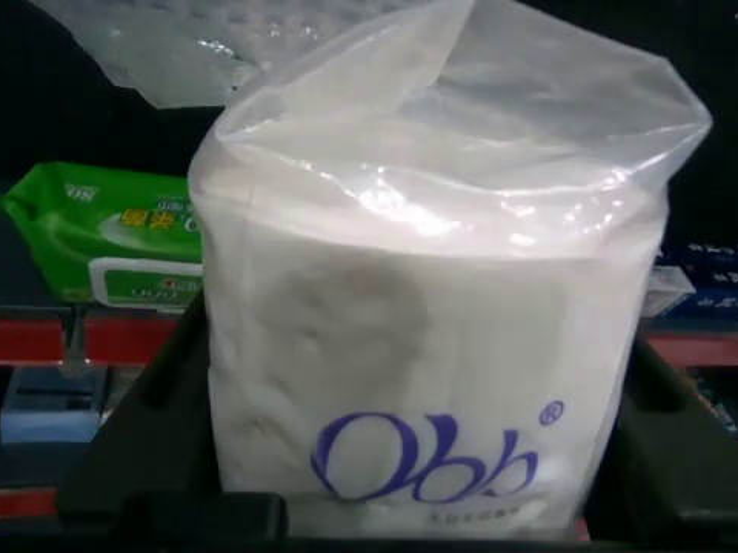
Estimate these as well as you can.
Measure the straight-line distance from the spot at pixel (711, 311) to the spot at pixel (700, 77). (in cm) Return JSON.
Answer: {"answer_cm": 32.3}
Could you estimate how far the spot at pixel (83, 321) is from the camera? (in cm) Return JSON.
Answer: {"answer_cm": 38.2}
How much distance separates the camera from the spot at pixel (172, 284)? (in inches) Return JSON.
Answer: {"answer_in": 14.0}
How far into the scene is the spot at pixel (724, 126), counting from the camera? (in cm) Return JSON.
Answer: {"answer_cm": 77.5}
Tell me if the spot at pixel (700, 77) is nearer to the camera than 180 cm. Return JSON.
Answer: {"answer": true}
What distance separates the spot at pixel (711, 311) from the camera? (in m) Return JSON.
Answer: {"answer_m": 0.631}
